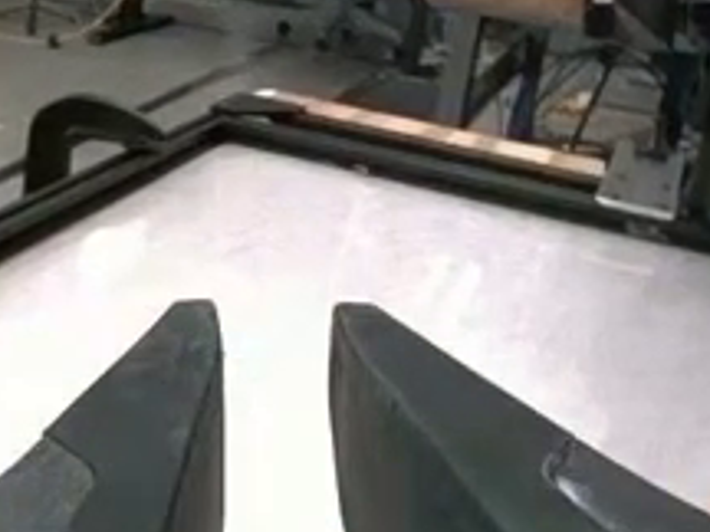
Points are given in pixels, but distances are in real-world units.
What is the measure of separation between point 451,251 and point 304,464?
0.272 m

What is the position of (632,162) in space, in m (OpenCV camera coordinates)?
(0.206, -0.081, 0.848)

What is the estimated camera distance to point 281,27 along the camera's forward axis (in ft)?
17.017

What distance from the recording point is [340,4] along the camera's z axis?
496.2 cm

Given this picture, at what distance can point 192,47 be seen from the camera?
4874 mm

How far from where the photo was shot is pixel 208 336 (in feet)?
0.321

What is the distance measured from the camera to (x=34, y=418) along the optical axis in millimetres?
436

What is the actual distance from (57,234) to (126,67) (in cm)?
396.4

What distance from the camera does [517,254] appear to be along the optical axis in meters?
0.697

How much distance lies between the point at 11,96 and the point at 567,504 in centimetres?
399.6

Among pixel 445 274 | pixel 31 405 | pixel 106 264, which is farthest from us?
pixel 445 274

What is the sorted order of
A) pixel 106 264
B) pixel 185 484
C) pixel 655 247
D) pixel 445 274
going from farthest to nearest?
pixel 655 247
pixel 445 274
pixel 106 264
pixel 185 484

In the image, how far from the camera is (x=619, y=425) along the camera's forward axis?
20.32 inches

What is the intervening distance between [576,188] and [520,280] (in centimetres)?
18.5

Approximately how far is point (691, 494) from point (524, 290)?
0.625 ft

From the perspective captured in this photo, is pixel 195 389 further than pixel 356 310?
No

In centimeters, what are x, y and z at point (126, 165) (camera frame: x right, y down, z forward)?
(-15.4, -6.7, 70.0)

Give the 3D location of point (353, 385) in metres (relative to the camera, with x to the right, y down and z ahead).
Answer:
(-0.001, 0.010, 0.096)

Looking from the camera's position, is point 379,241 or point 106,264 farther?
point 379,241

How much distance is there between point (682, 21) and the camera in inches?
23.75

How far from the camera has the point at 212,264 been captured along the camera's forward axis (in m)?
0.606
